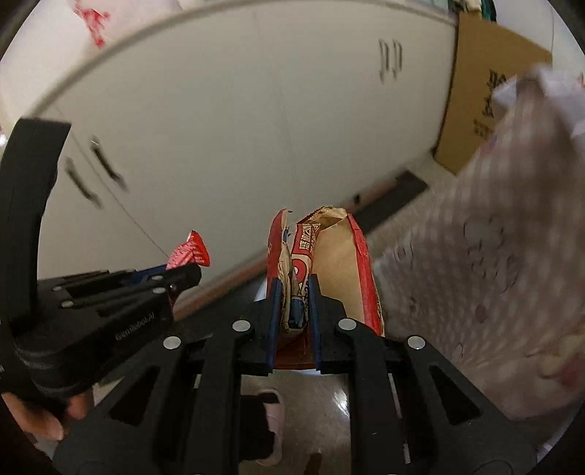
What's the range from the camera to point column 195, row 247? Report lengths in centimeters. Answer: 16.5
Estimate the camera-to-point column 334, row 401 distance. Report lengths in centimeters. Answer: 49.4
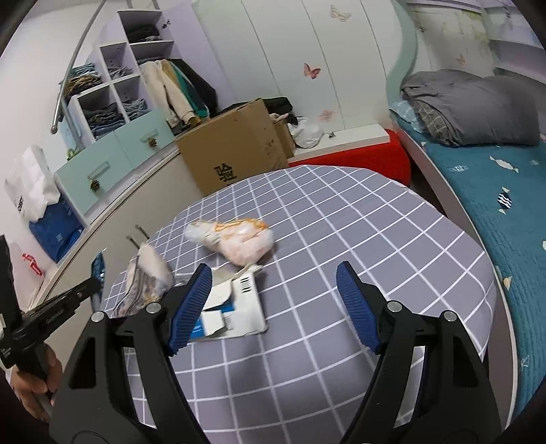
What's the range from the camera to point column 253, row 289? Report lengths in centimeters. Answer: 17.9
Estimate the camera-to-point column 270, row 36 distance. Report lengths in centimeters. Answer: 112.4
